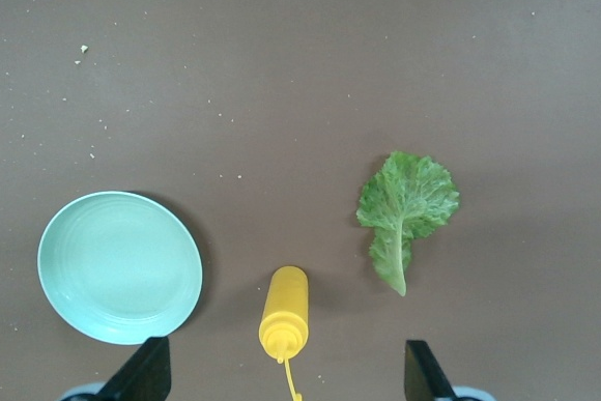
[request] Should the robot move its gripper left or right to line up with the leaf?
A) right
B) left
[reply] A)
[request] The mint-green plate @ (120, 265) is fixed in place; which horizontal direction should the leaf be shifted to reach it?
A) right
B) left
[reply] B)
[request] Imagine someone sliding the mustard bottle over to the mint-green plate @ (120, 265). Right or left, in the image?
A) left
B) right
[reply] A)
